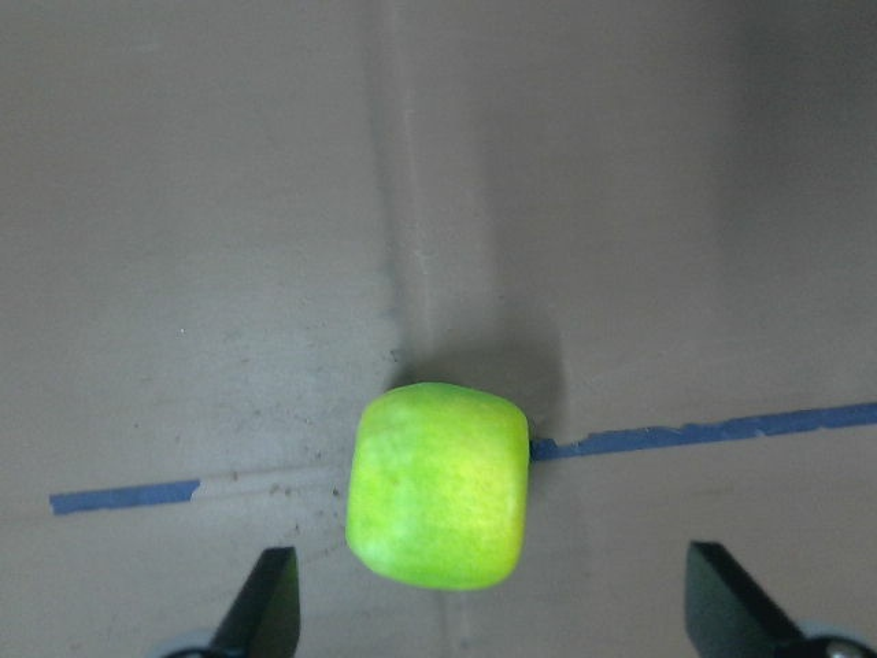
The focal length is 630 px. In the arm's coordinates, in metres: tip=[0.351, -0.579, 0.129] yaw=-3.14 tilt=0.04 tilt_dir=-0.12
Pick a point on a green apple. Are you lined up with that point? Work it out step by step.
Green apple: at (436, 501)
Where the gripper would land: (482, 477)
Offset right in the picture ≈ -0.017 m
Offset up in the picture ≈ -0.008 m
Picture right, in the arm's axes = (cos(yaw), sin(yaw)) = (cos(-3.14), sin(-3.14)) = (-1.000, -0.002)
Picture up, in the arm's axes = (-sin(yaw), cos(yaw)) = (0.002, -1.000)
Move = offset right · picture right + offset up · picture up = -0.017 · (-1.000, -0.002) + (-0.008) · (0.002, -1.000) = (0.017, 0.008) m
New position = tip + move = (0.351, -0.579) + (0.017, 0.008) = (0.368, -0.571) m
Distance to move = √(0.017² + 0.008²) = 0.019 m
Lined up (within 0.02 m)? 0.019 < 0.02, so yes
